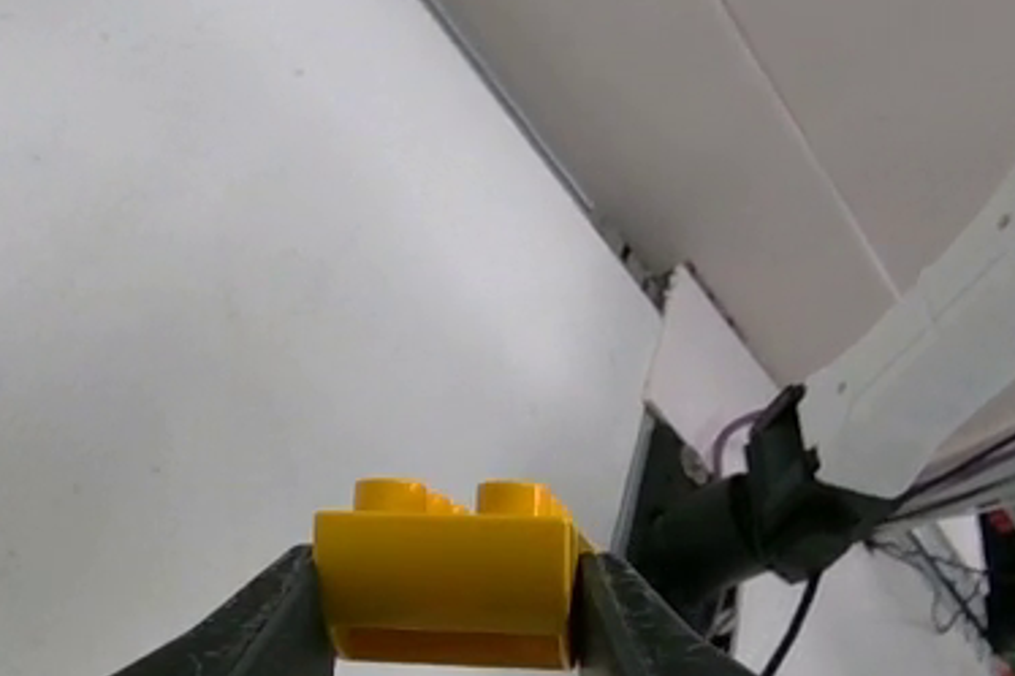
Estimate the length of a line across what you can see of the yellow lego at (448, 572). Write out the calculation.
True span ≈ 3.1 cm
Edges: (317, 568), (572, 576)
Apparent span = √((572 - 317)² + (576 - 568)²) = 255 px
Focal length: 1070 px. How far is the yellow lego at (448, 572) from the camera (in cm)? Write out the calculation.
Distance from the camera = focal length · true span / apparent span = 1070 · 3.1 / 255 = 13.0 cm
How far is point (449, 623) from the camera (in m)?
0.13
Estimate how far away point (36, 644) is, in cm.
33.4
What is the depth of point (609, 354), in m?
0.72
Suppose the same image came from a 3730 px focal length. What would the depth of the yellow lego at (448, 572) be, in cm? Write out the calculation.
Distance from the camera = focal length · true span / apparent span = 3730 · 3.1 / 255 = 45.3 cm
